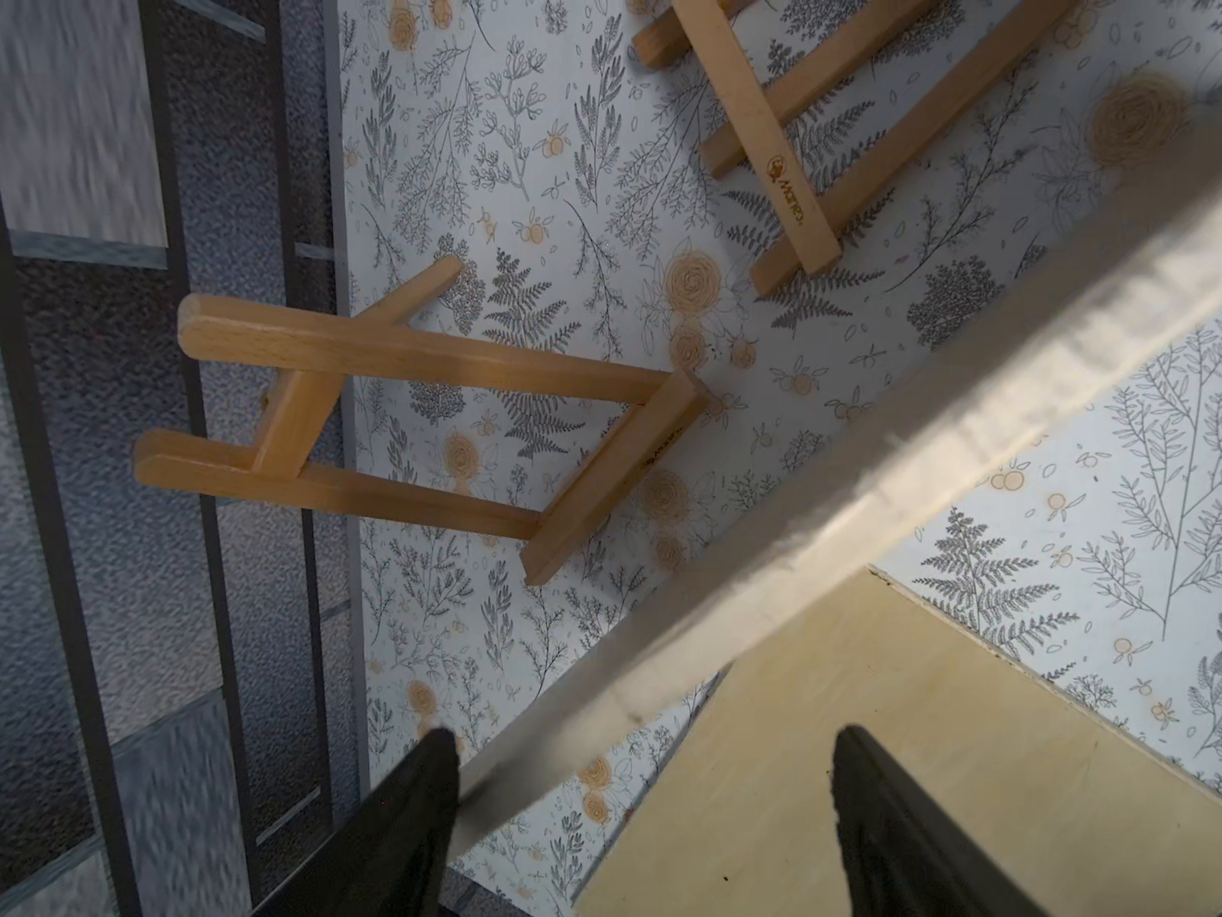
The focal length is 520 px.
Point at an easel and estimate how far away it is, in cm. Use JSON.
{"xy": [320, 348], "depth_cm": 20.3}
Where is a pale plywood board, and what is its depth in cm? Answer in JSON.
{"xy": [1099, 826], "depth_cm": 32.0}
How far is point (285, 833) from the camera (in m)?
0.568
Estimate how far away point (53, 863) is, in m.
0.387
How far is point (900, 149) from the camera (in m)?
0.281
